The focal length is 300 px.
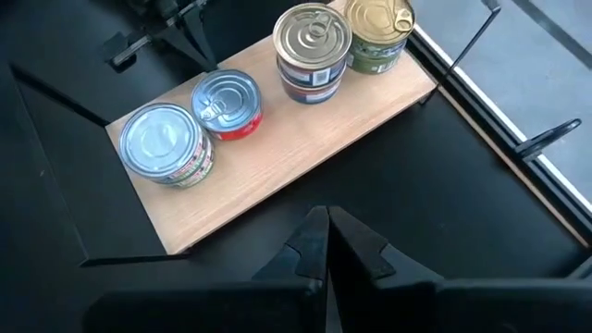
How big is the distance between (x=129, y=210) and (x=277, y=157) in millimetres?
176

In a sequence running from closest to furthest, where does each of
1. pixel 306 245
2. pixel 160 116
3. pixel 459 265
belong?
pixel 306 245 → pixel 160 116 → pixel 459 265

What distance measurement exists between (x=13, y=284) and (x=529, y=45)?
1920 millimetres

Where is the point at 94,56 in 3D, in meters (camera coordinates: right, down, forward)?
(-0.332, -0.180, 0.480)

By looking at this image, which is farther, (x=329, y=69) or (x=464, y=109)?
(x=464, y=109)

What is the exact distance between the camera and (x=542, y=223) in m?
0.398

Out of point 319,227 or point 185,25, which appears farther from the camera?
point 185,25

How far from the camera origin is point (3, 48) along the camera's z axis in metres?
0.487

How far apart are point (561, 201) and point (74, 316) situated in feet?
2.125

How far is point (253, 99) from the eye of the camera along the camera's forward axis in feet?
1.185

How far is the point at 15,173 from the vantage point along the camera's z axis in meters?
0.426

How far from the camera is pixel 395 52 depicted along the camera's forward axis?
36.8cm

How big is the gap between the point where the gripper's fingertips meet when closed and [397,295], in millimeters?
62

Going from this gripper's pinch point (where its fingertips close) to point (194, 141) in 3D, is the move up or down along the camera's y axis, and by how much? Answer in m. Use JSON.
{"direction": "up", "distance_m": 0.047}

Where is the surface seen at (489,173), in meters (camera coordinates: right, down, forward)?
(0.266, 0.007, 0.418)

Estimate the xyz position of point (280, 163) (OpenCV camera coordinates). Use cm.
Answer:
(-2.4, -0.6, 37.5)

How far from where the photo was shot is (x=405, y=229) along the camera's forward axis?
0.397m

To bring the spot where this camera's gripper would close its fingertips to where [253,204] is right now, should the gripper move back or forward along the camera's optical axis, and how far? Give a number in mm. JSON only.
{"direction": "forward", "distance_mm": 257}

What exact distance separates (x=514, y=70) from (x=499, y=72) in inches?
2.80

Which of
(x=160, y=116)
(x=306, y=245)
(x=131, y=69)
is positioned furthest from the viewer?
(x=131, y=69)

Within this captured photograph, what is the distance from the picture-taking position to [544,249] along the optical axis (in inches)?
15.29

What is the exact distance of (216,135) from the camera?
0.370 meters

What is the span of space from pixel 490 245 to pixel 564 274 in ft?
0.309

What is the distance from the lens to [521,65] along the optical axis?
4.522 ft

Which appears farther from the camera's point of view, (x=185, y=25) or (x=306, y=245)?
(x=185, y=25)

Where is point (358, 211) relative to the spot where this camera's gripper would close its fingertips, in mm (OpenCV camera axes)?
(68, 39, 295)

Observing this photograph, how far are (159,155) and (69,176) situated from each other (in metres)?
0.078
